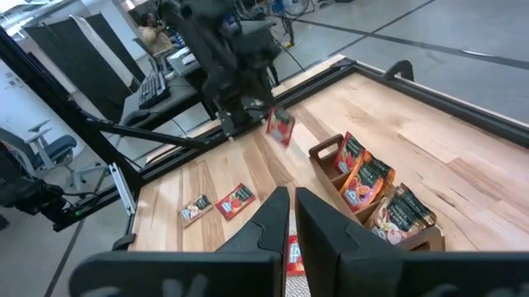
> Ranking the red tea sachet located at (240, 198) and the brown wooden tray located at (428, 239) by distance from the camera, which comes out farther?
The red tea sachet.
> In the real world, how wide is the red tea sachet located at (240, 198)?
74mm.
